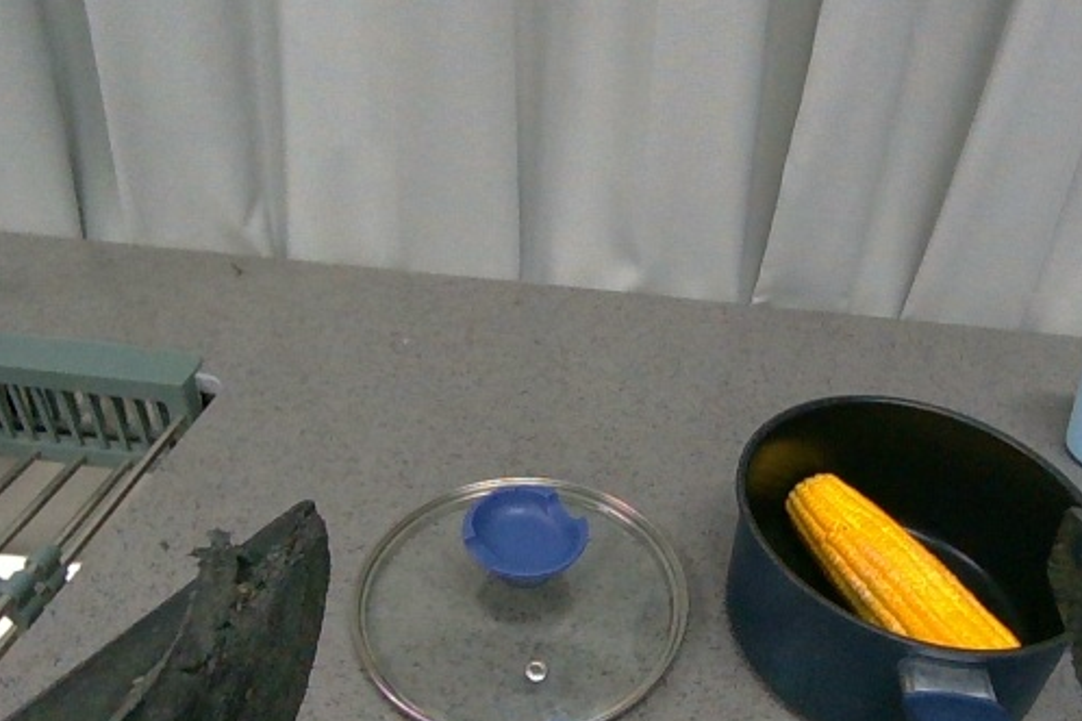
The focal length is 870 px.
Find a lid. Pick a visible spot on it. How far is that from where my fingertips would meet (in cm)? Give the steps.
Where the fingertips would meet: pixel (690, 534), depth ≈ 10.2 cm
Lid: pixel (489, 661), depth ≈ 41.5 cm
Forward = object depth − fingertip depth = 41.5 − 10.2 = 31.3 cm
Right of the fingertips ≈ -6.4 cm
Down from the fingertips ≈ 11.8 cm
Straight-line distance = √(forward² + right² + down²) = √(31.3² + (-6.4)² + 11.8²) = 34.1 cm
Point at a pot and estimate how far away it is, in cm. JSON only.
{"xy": [983, 502], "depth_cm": 45.9}
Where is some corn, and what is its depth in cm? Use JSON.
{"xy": [887, 574], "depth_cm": 39.5}
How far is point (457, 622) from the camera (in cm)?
43.2
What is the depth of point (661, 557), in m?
0.476
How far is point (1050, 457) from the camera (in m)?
0.581
